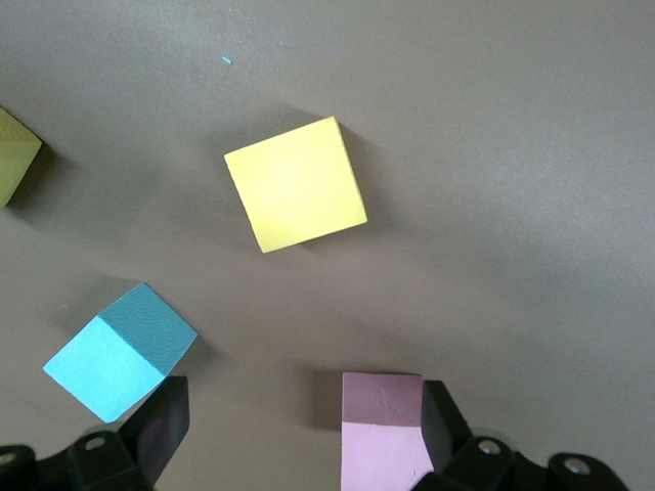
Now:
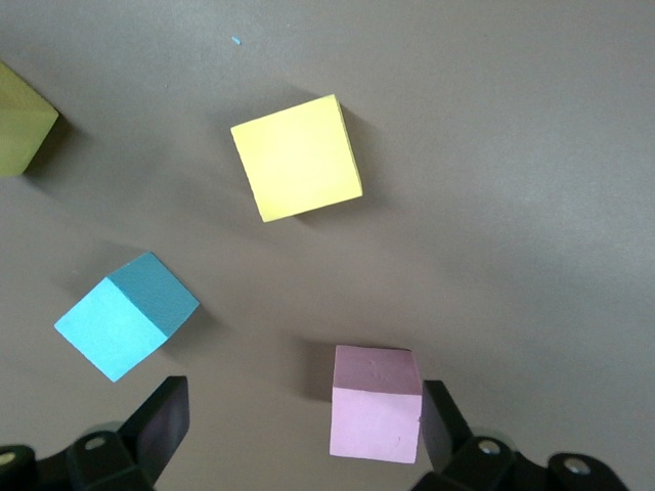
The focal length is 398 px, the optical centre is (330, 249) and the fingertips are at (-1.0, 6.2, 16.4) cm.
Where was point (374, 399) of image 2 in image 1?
[386, 432]
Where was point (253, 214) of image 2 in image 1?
[250, 240]
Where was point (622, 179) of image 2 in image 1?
[636, 191]
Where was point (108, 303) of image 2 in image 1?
[100, 342]
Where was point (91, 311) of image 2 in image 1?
[82, 352]
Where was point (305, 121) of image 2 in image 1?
[303, 145]
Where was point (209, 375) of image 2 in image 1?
[210, 409]
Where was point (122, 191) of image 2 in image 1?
[112, 221]
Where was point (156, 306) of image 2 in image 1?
[151, 342]
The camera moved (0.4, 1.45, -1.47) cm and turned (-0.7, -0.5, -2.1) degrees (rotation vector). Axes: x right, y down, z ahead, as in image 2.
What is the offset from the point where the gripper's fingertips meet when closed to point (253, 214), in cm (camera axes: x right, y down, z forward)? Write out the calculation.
Same point in image 1: (250, 240)
Lens distortion: small
Without the rotation = (250, 240) rotated by (0.7, 0.5, 2.1) degrees = (254, 232)
Shift in y = 232 − 214 = 18 px
Pixels from centre = 232 − 249 = -17 px
Depth = (focal length × move down − pixels from centre × move ahead) / shift = (398 × 1.45 − (-17) × (-1.47)) / 18 = (577.1 − 24.99) / 18 = 552.11 / 18 = 30.7 cm
Right of the camera = (x − centre x) × depth / focal length = (253 − 330) × 30.7 / 398 = -5.9 cm
Down from the camera = (y − centre y) × depth / focal length = (214 − 249) × 30.7 / 398 = -2.7 cm
Offset = (right, down, depth) − fingertips = (-5.9, -2.7, 30.7) − (-1.0, 6.2, 16.4) = (-4.9, -8.9, 14.3) cm
Between the fingers? no
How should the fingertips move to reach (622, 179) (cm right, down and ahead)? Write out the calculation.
Same point in image 1: (636, 191)
Lens distortion: small
Without the rotation = (636, 191) rotated by (0.7, 0.5, 2.1) degrees = (644, 197)
Shift in x = 644 − 622 = 22 px
Pixels from centre = 644 − 330 = 314 px
Depth = (focal length × move right − pixels from centre × move ahead) / shift = (398 × 0.4 − 314 × (-1.47)) / 22 = (159.2 − (-461.58)) / 22 = 620.78 / 22 = 28.2 cm
Right of the camera ≈ 21.0 cm
Down from the camera ≈ -5.1 cm
Offset = (right, down, depth) − fingertips = (21.0, -5.1, 28.2) − (-1.0, 6.2, 16.4) = (22.0, -11.3, 11.8) cm
Between the fingers? no
